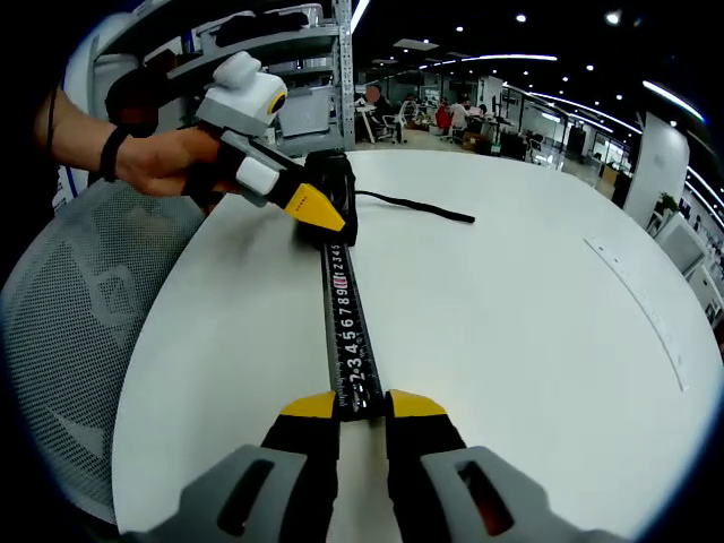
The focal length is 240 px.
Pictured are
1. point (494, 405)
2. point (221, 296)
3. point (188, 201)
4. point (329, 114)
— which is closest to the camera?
point (494, 405)

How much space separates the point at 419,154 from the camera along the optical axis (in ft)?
1.73

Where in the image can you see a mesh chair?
(80, 373)

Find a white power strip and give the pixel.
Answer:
[649,307]

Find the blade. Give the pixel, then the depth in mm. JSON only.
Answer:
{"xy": [347, 328], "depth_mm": 147}

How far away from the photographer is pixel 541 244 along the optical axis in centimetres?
24.3

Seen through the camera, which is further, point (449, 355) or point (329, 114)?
point (329, 114)

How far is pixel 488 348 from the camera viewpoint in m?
0.15

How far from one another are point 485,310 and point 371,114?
183.11 inches

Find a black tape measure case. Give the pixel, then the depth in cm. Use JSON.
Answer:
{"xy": [337, 181], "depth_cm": 20.3}

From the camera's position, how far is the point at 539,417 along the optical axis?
0.344 feet

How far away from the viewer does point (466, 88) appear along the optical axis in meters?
4.02

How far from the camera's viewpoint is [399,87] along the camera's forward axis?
13.828 ft

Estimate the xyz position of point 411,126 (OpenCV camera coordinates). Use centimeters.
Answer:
(102.6, -354.6, 466.9)

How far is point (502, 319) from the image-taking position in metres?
0.17

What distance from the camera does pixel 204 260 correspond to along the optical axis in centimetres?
22.8

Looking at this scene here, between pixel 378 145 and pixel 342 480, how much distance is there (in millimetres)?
4391

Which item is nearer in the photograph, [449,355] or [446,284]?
[449,355]

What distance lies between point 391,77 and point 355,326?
6.08 metres

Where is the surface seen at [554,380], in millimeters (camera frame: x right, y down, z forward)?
(136, 73, 122)

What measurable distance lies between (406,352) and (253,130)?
0.730 feet
